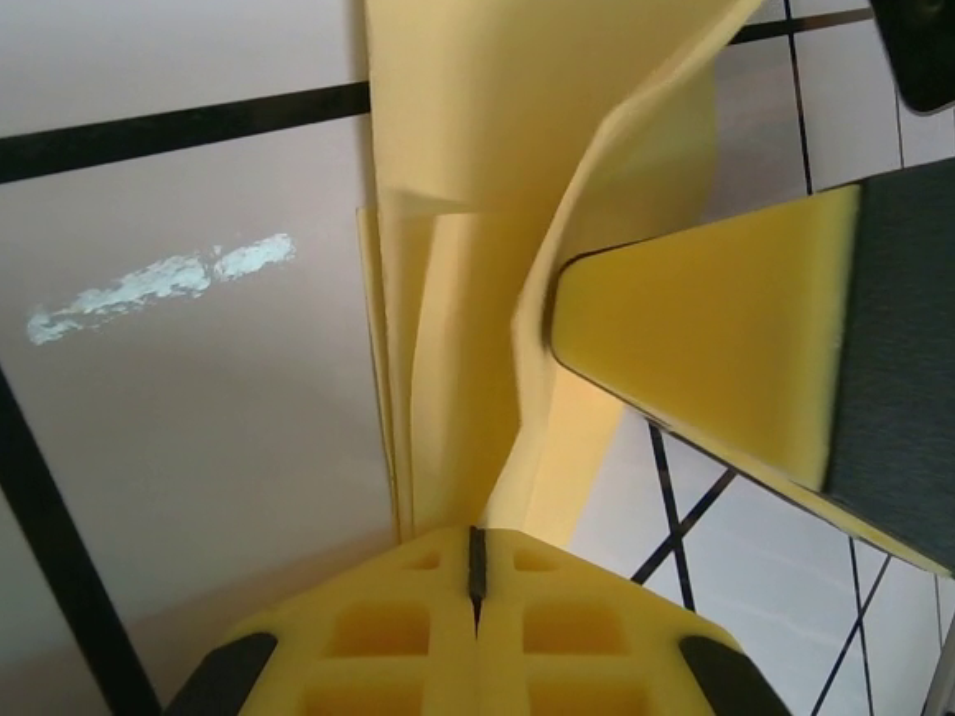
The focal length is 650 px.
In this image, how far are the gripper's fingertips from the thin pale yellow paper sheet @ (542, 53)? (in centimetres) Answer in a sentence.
The thin pale yellow paper sheet @ (542, 53) is located 7.9 cm from the end effector's fingertips.
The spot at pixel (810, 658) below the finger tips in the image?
Yes.
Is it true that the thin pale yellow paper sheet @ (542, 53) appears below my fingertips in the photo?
No.
